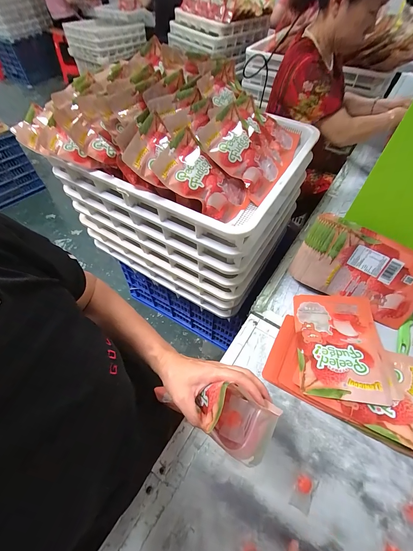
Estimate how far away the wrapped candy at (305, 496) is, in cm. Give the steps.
Opposite edges: (309, 474), (297, 509)
True span ≈ 6.0 cm
Span in the image = √((309 - 297)² + (509 - 474)²) = 37 px
Focal length ≈ 250 px
Distance from the camera = focal length × true span / span in the image = 250 × 6.0 / 37 = 40.5 cm
